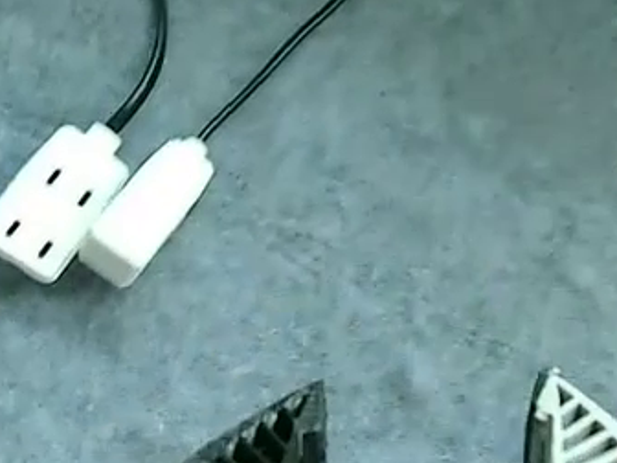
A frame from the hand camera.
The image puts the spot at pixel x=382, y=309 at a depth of thirty-one centimetres.
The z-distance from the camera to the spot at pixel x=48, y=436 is twenty-nine centimetres.
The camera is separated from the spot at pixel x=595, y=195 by thirty-four centimetres.
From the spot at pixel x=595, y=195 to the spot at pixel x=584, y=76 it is five centimetres.
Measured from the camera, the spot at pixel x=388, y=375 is thirty-one centimetres away.
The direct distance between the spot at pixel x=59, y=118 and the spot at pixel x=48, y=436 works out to eleven centimetres.
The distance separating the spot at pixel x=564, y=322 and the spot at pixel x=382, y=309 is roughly seven centimetres.
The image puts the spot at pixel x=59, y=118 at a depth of thirty-one centimetres.
